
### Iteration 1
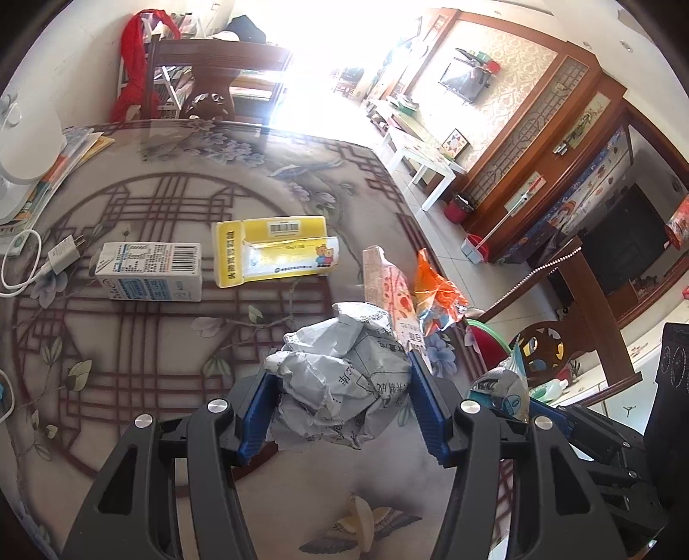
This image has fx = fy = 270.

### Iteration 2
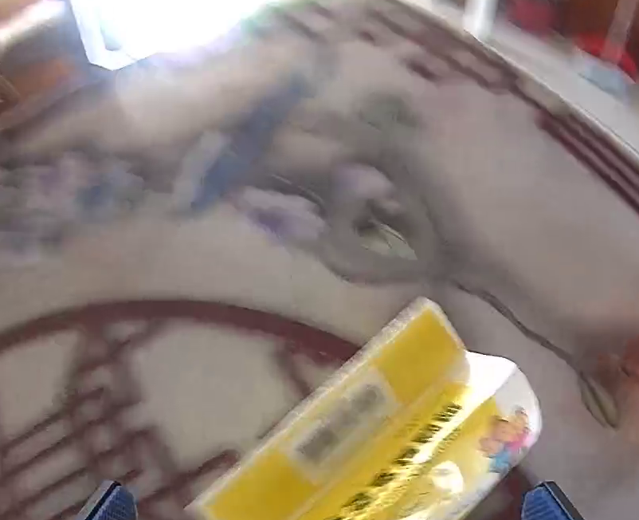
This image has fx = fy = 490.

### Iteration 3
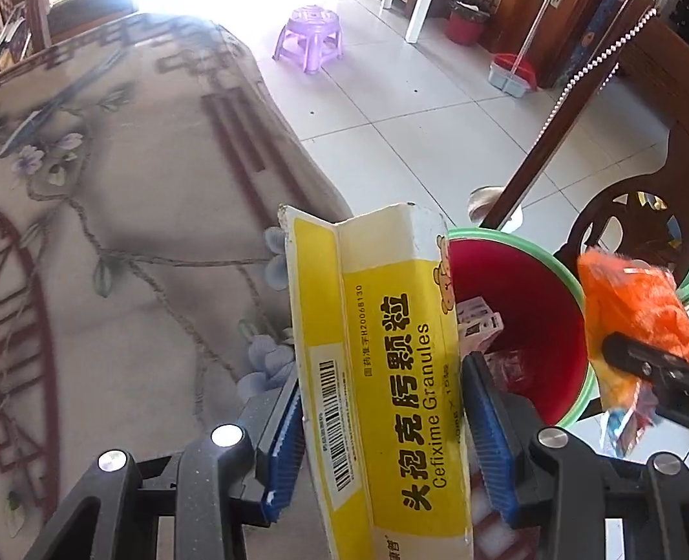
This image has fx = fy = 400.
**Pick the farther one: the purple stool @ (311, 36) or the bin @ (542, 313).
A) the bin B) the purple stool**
B

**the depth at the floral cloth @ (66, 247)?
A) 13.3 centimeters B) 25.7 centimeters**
B

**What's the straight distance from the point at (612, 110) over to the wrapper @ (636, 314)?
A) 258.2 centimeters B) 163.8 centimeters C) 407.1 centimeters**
A

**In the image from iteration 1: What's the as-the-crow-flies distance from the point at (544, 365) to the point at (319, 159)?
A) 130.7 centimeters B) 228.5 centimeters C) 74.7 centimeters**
C

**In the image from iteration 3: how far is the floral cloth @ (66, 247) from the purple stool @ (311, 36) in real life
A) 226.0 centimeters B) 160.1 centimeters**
B

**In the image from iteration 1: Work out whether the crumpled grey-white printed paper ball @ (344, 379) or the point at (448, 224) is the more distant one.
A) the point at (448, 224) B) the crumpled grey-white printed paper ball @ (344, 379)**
A

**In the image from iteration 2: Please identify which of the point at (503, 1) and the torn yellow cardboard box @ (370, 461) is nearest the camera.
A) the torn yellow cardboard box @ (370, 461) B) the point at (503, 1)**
A

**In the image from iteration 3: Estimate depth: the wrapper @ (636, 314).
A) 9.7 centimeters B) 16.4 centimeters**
B

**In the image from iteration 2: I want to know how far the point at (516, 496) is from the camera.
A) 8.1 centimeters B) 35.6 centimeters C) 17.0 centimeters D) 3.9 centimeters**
C

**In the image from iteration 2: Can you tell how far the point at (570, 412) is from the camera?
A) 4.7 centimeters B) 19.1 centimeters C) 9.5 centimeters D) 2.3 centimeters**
B

